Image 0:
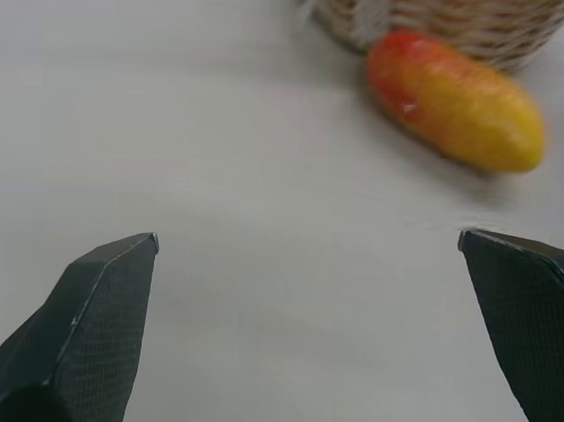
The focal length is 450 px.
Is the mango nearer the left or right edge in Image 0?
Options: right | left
right
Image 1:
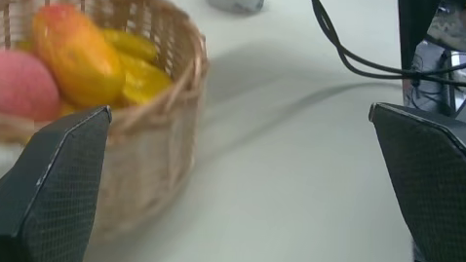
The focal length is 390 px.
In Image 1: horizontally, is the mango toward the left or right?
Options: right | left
left
